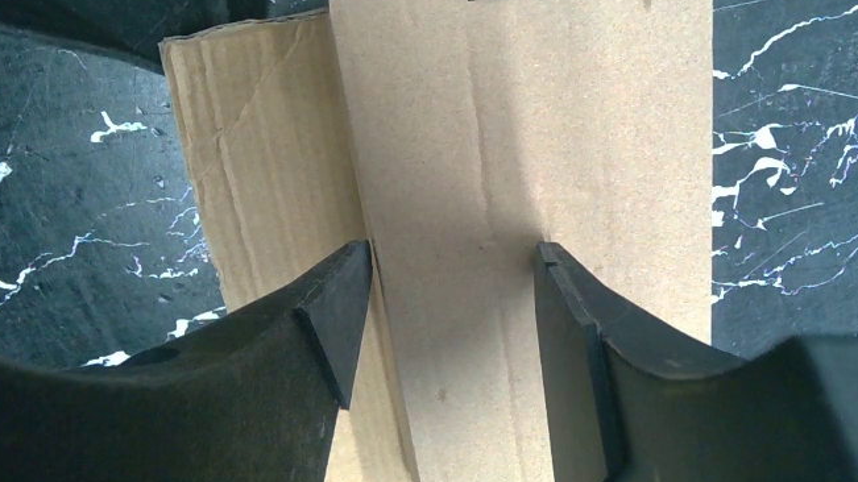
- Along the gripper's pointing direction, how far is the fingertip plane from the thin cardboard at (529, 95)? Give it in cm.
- Along the gripper's pointing direction, the thin cardboard at (529, 95) lies ahead of the fingertips by 2.1 cm.
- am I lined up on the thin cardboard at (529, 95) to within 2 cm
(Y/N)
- N.
